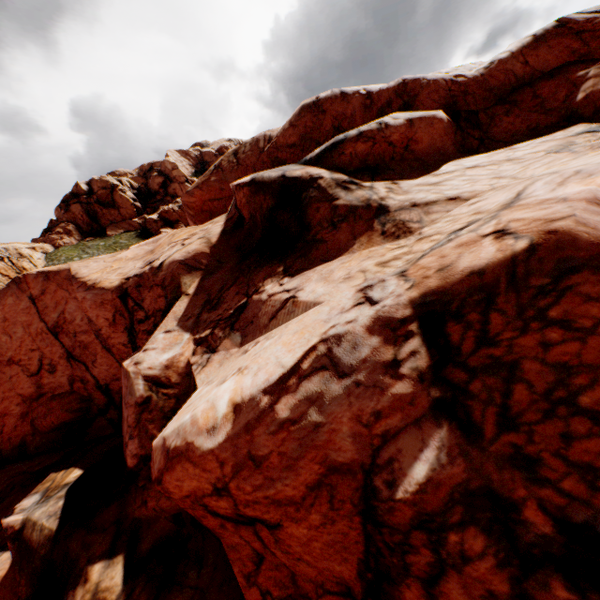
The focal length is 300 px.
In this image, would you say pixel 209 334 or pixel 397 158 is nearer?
pixel 209 334

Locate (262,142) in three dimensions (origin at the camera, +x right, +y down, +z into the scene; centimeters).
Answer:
(-269, -1149, 2183)

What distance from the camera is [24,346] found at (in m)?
19.2

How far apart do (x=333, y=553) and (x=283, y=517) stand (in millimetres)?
1122

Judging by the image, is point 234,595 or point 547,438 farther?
point 234,595

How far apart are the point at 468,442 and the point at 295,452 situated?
293 cm

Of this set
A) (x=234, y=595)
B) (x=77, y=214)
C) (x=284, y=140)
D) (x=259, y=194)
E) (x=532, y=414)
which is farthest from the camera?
(x=77, y=214)

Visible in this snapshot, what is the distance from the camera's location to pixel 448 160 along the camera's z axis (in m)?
13.8

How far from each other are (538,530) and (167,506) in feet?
31.0

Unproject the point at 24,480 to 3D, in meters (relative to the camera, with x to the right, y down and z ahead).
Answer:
(-13.92, 9.13, 15.18)

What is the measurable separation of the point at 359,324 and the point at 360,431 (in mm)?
2117

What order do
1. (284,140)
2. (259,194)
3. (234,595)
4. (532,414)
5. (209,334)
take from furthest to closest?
(284,140), (259,194), (209,334), (234,595), (532,414)

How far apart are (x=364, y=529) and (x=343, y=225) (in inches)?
368

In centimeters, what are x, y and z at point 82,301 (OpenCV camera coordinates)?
(-1198, 8, 1656)

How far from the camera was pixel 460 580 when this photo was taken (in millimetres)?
4477

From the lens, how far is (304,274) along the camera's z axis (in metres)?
10.9

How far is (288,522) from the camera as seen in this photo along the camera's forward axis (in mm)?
5820

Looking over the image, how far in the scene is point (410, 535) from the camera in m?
4.77

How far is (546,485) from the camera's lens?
13.9ft

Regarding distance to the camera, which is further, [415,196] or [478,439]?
[415,196]

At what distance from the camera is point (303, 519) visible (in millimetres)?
5641

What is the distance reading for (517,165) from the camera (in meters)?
10.3

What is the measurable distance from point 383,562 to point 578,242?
6167 millimetres
